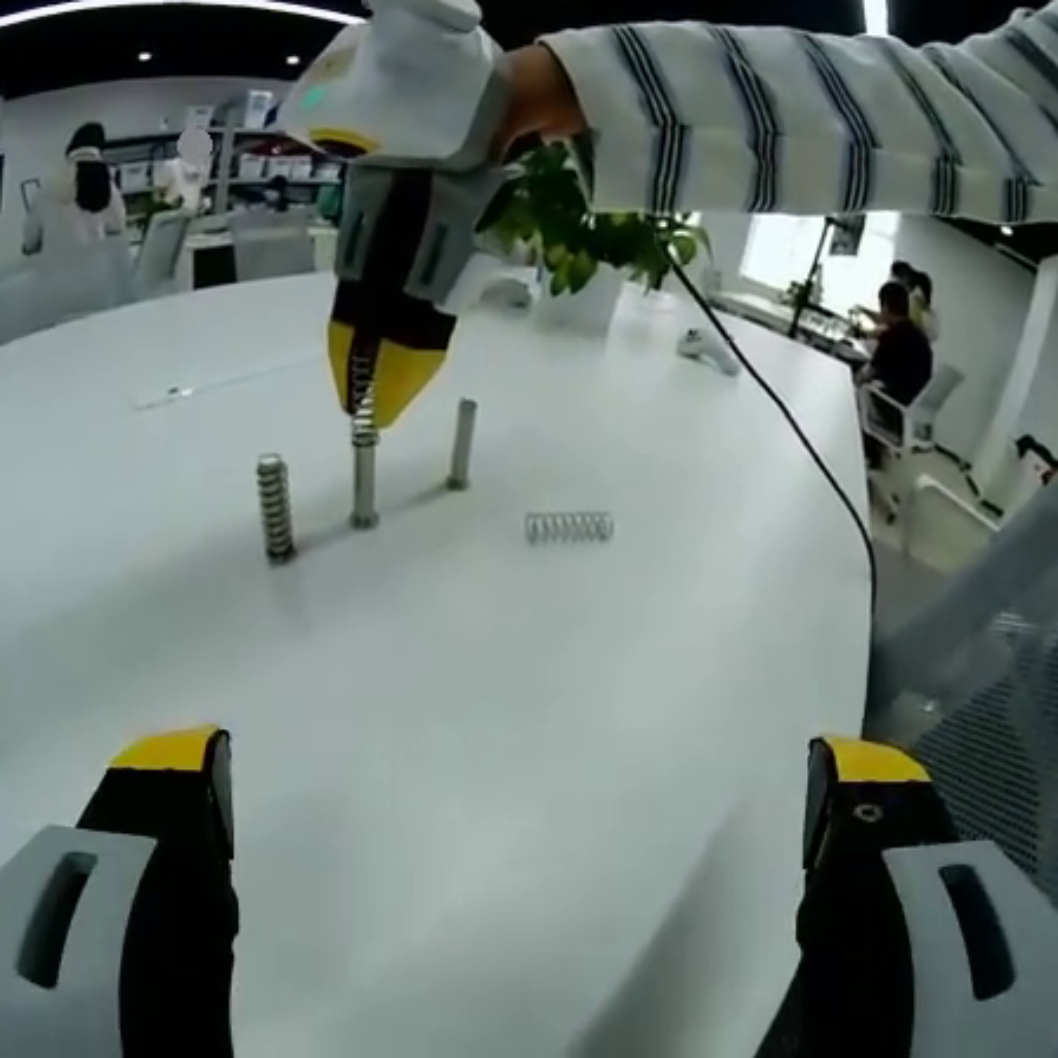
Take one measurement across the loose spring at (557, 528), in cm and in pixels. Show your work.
Physical span ~ 5.5 cm
Endpoints: (525, 530), (612, 525)
Span in pixels = sqrt((612 - 525)**2 + (530 - 525)**2) = 87 px
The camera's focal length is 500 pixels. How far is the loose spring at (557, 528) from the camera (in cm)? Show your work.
Distance from the camera = focal length * physical span / span in pixels = 500 * 5.5 / 87 = 31.6 cm
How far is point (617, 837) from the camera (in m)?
0.15
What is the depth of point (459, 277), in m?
0.19
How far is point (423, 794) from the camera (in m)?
0.15
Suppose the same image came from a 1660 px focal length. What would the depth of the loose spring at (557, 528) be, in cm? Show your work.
Distance from the camera = focal length * physical span / span in pixels = 1660 * 5.5 / 87 = 104.9 cm
